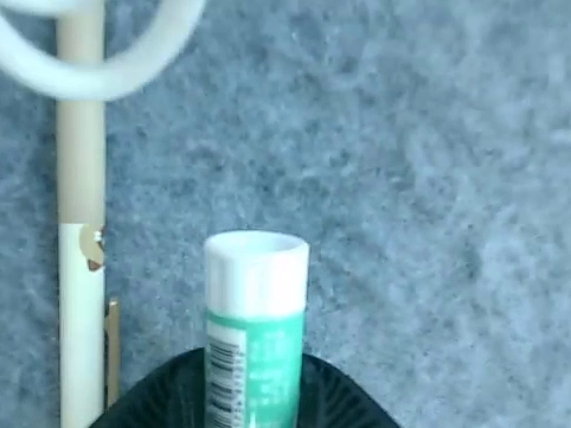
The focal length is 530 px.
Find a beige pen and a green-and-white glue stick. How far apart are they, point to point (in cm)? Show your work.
Beige pen: pixel (81, 275), depth ≈ 13.2 cm
Green-and-white glue stick: pixel (255, 321), depth ≈ 10.7 cm
Offset across the image ≈ 4.5 cm
Depth offset = 13.2 − 10.7 = 2.5 cm
Distance = √(offset across the image² + depth offset²) = √(4.5² + 2.5²) = 5.1 cm
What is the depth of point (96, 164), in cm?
13.1
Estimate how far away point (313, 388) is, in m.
0.116
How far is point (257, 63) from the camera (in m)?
0.138
